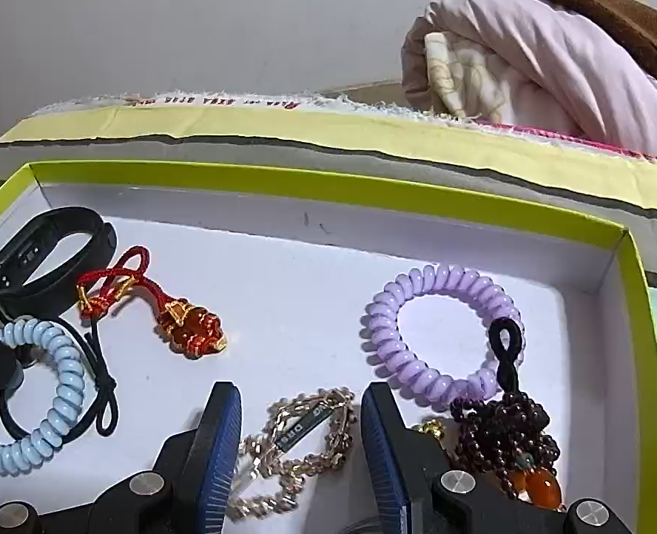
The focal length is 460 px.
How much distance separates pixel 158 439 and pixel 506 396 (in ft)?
0.338

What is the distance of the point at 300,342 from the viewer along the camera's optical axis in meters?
0.150

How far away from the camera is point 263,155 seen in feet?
0.749

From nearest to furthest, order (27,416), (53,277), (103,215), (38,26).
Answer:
(27,416) < (53,277) < (103,215) < (38,26)

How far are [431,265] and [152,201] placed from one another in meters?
0.122

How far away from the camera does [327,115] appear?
24.8 centimetres

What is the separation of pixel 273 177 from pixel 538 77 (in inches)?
13.33

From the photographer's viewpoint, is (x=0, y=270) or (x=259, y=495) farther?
(x=0, y=270)

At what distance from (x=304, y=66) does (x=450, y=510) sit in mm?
1192

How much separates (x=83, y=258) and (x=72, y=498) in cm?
9.5

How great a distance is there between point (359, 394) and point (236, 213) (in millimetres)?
91

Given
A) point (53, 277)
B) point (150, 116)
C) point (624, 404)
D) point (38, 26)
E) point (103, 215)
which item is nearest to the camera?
point (624, 404)

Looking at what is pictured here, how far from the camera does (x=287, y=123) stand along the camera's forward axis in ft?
0.814

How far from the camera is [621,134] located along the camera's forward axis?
0.302 meters

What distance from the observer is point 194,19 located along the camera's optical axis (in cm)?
96.8

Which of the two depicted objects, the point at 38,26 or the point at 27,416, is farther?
the point at 38,26

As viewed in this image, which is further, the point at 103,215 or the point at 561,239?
the point at 103,215

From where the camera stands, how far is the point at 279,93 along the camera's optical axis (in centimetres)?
115.6

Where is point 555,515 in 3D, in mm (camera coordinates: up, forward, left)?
(-47, 70, -44)

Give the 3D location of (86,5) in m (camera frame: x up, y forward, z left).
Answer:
(0.651, 0.867, 0.576)

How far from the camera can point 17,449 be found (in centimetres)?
11.7

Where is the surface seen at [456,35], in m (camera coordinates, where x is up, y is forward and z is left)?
(0.265, 0.459, -0.149)

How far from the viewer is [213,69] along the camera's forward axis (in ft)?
3.521
